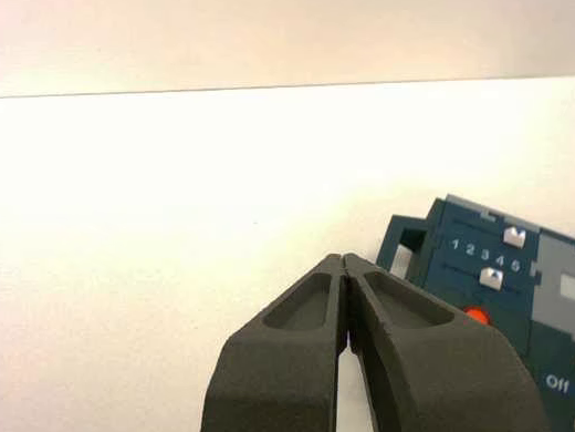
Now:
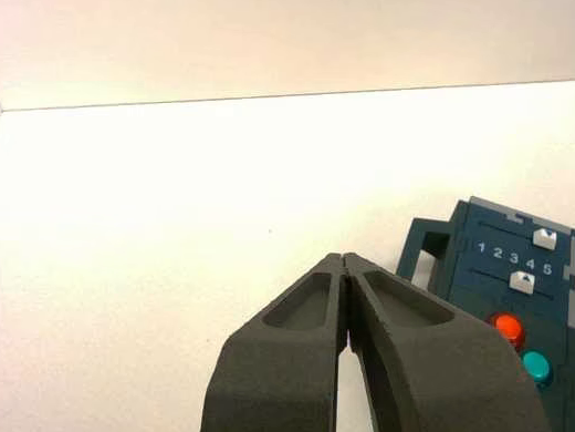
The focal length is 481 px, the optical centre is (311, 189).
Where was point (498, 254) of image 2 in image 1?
[470, 250]
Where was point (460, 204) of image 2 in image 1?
[437, 202]
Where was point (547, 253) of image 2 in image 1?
[516, 250]
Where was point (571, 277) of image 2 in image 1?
[537, 273]
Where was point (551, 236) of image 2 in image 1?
[520, 234]
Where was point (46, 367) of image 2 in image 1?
[40, 355]
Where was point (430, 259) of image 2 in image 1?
[408, 254]
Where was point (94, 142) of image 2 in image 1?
[83, 134]
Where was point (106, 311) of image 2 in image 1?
[97, 302]
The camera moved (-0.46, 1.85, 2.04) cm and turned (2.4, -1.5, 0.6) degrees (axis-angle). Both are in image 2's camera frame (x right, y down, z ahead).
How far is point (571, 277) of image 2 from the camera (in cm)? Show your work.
Same point in image 1: (537, 273)
Lens distortion: small
Corrected for the turn = (537, 273) rotated by (-2.4, 1.5, -0.6) degrees = (556, 293)
Disparity in y = 293 − 277 = 16 px
Pixels from centre = 293 − 189 = 104 px
Depth = (focal length × move down − pixels from centre × move ahead) ÷ disparity = (481 × 1.85 − 104 × 2.04) ÷ 16 = (889.85 − 212.16) ÷ 16 = 677.69 ÷ 16 = 42.4 cm
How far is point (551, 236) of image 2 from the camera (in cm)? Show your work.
Same point in image 1: (520, 234)
Lens distortion: small
Corrected for the turn = (520, 234) rotated by (-2.4, 1.5, -0.6) degrees = (537, 253)
Disparity in y = 253 − 236 = 17 px
Pixels from centre = 253 − 189 = 64 px
Depth = (focal length × move down − pixels from centre × move ahead) ÷ disparity = (481 × 1.85 − 64 × 2.04) ÷ 17 = (889.85 − 130.56) ÷ 17 = 759.29 ÷ 17 = 44.7 cm
